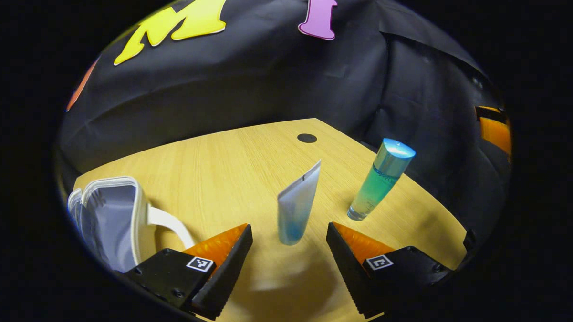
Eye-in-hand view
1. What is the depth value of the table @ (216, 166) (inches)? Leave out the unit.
10.7
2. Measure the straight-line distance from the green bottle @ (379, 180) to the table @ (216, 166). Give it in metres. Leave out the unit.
0.272
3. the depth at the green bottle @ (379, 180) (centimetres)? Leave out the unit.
14.7
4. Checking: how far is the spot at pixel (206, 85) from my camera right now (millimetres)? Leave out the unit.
265
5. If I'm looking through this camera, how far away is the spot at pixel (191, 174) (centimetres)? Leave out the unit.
24.4
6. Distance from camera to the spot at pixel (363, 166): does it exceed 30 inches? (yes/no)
No
